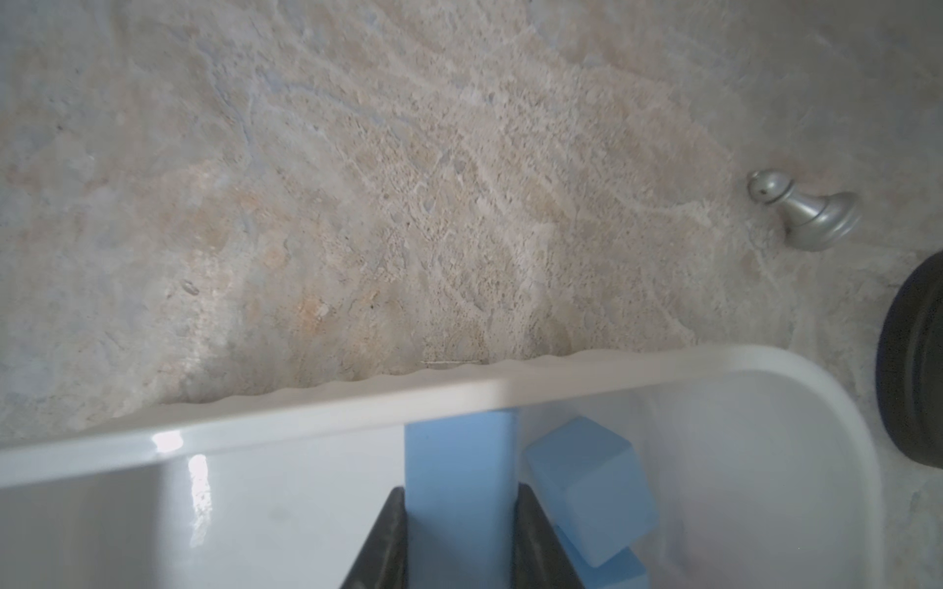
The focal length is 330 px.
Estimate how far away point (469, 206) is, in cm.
13.7
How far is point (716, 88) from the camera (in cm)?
15.9
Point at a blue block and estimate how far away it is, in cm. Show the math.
Location: (463, 530)
Edges: (405, 499), (515, 499)
Size in the image = 515 - 405 = 110 px
True size ~ 2.6 cm
Depth = focal length * true size / size in the image = 330 * 2.6 / 110 = 7.8 cm
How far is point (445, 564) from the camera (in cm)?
7.6
